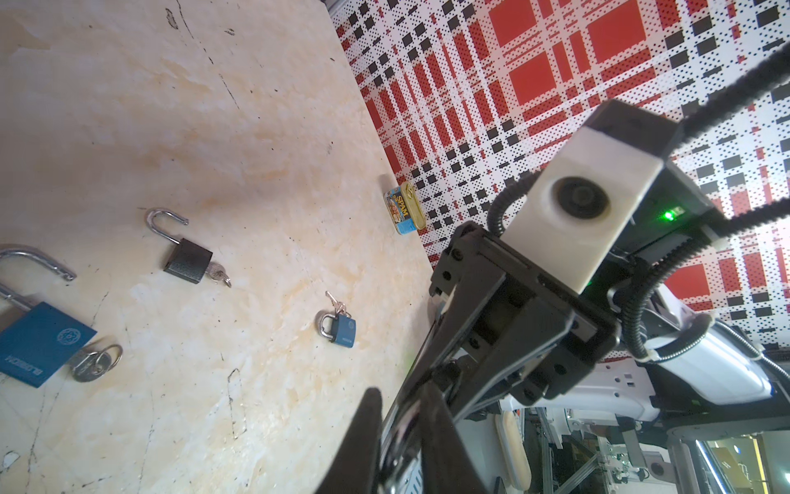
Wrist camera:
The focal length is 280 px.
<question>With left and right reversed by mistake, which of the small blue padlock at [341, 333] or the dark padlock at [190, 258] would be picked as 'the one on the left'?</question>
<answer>the small blue padlock</answer>
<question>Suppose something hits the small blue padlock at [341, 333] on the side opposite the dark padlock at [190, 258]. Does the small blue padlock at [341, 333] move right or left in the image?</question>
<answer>left</answer>
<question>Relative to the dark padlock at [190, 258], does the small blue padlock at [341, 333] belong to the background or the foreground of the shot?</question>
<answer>the background</answer>
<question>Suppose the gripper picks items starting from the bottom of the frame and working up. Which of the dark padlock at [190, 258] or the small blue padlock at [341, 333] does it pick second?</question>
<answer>the dark padlock</answer>
